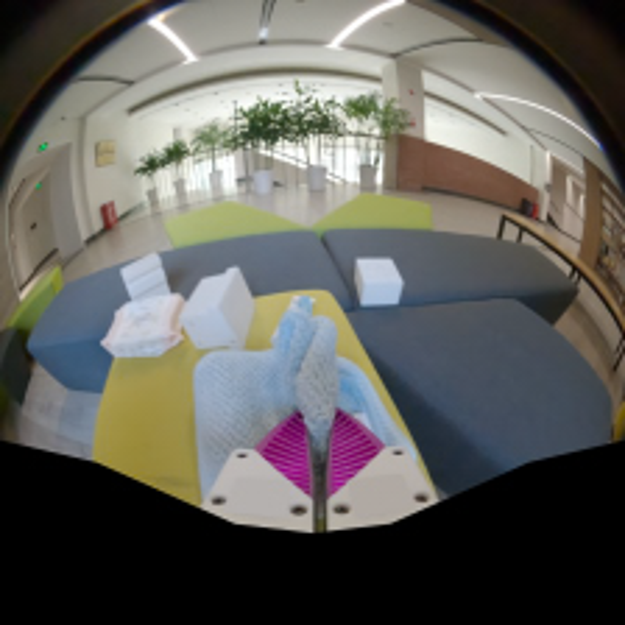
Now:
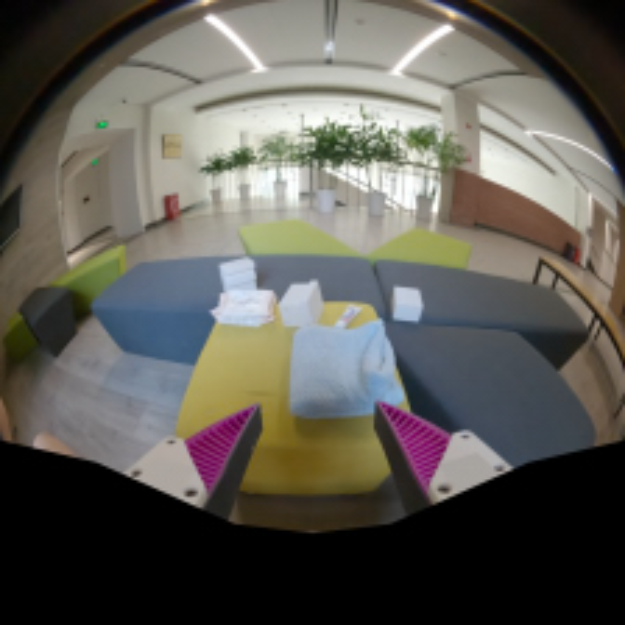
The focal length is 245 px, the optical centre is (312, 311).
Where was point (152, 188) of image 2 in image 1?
[88, 200]
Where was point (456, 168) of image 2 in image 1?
[399, 134]
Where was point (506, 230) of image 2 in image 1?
[457, 191]
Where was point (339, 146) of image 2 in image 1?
[272, 124]
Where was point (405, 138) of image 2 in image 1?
[344, 107]
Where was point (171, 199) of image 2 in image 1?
[108, 208]
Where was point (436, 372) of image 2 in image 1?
[442, 379]
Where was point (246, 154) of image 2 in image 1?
[179, 148]
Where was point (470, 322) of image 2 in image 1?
[461, 294]
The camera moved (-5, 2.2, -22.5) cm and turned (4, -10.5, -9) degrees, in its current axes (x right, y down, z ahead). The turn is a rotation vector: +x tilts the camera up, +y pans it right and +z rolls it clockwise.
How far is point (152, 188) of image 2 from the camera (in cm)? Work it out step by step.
Match in image 1: (88, 200)
Lens distortion: too large to triangulate
Estimated depth ≈ 379.1 cm
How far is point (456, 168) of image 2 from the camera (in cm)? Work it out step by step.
Match in image 1: (399, 134)
Lens distortion: too large to triangulate
Estimated depth ≈ 336.8 cm
